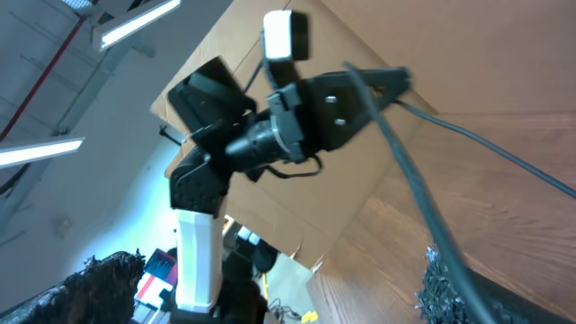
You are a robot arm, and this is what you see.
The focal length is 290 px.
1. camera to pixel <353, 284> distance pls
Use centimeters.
88cm
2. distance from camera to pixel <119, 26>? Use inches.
104in
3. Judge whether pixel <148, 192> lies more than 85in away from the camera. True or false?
True
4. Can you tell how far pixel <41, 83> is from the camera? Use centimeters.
281cm
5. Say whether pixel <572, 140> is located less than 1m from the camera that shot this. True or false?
True
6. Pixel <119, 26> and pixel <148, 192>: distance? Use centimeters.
180cm
